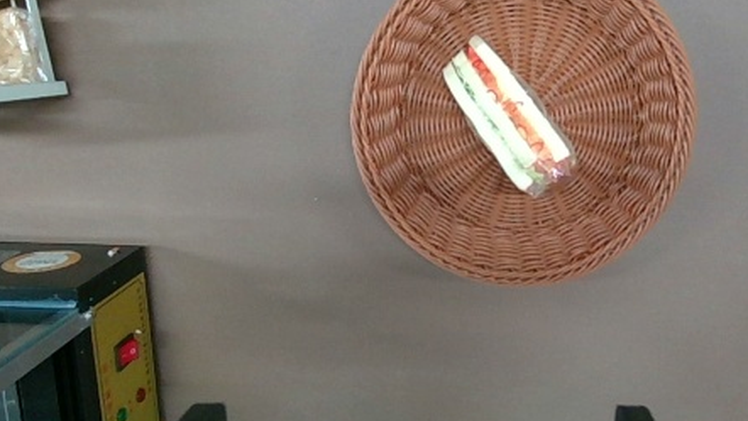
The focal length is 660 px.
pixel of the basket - (437, 213)
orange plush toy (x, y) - not visible
